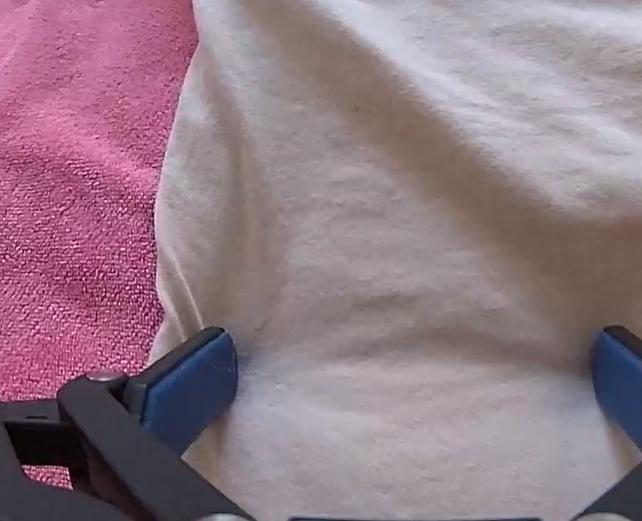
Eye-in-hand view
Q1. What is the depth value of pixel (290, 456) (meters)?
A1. 0.135 meters, roughly.

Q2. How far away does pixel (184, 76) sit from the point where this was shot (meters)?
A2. Maybe 0.191 meters.

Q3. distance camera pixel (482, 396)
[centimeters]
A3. It's about 13.5 centimeters away.

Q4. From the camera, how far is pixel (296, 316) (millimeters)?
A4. That's 149 millimeters.

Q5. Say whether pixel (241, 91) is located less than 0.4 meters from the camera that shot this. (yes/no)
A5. Yes.

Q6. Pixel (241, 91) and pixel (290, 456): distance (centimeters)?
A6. Estimated: 9.5 centimeters.

